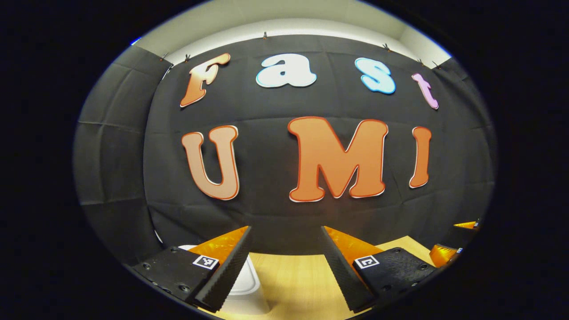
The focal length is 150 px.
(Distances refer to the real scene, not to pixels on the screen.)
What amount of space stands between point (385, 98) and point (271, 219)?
0.656m

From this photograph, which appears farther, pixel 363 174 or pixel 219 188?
pixel 219 188

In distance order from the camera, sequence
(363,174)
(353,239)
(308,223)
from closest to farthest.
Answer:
(353,239) < (363,174) < (308,223)

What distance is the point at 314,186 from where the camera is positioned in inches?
16.96

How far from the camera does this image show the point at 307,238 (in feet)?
1.529

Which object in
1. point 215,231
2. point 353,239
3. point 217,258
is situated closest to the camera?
point 217,258

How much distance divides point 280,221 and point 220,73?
715 millimetres

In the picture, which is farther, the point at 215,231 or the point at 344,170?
the point at 215,231

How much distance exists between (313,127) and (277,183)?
0.758 feet

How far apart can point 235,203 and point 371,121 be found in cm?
57.7

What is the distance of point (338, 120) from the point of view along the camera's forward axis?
40.3 centimetres

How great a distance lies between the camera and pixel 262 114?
438mm

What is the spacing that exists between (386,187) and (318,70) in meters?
0.528

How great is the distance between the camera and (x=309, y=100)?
416 mm

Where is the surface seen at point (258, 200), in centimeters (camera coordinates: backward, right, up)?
(-46.7, -8.6, -14.6)

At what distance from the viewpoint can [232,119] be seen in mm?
450

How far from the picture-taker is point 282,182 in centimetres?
44.7

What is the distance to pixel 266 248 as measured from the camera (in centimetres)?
50.4

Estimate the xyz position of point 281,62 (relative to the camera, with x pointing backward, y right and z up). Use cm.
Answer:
(-42.3, -1.1, 44.0)

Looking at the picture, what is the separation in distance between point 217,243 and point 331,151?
39.5cm

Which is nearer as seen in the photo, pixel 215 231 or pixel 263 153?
pixel 263 153

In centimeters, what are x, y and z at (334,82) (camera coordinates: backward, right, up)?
(-39.8, 17.6, 31.8)

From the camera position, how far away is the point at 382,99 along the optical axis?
373 millimetres
